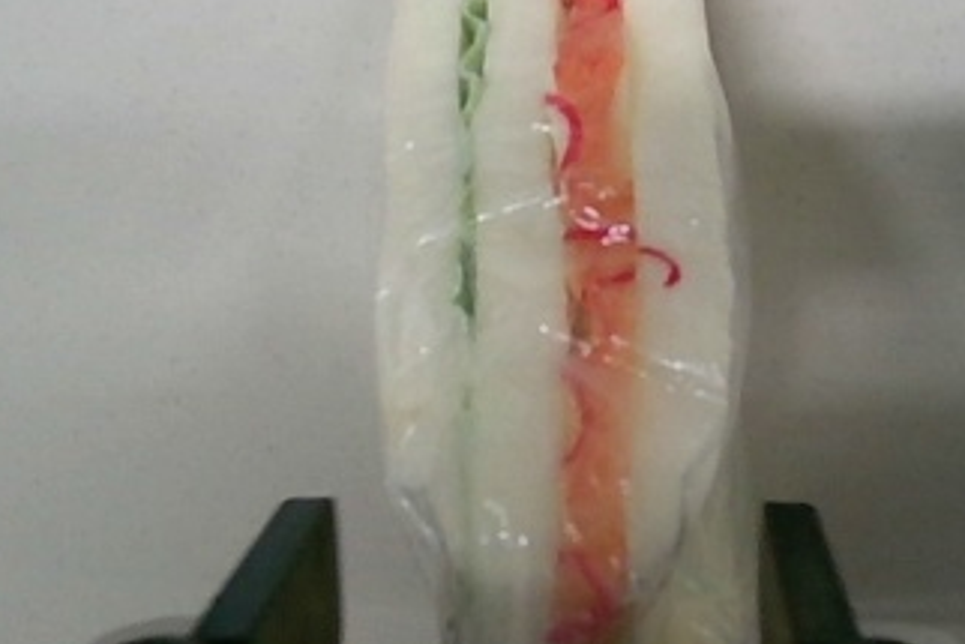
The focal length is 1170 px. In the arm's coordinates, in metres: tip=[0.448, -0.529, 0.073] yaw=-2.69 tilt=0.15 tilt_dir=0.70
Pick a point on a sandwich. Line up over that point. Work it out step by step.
Sandwich: at (558, 345)
Spot straight below the gripper: (554, 549)
Gap right in the picture ≈ 0.002 m
Gap up in the picture ≈ 0.032 m
Picture right, in the arm's axes = (cos(yaw), sin(yaw)) = (cos(-2.69), sin(-2.69)) = (-0.900, -0.436)
Picture up, in the arm's axes = (-sin(yaw), cos(yaw)) = (0.436, -0.900)
Move = gap right · picture right + gap up · picture up = 0.002 · (-0.900, -0.436) + 0.032 · (0.436, -0.900) = (0.012, -0.030) m
Target = tip + move = (0.448, -0.529) + (0.012, -0.030) = (0.460, -0.559) m
Length of the move = √(0.012² + (-0.030)²) = 0.032 m
Lined up before moving (within 0.02 m)? 0.032 ≥ 0.02, so no
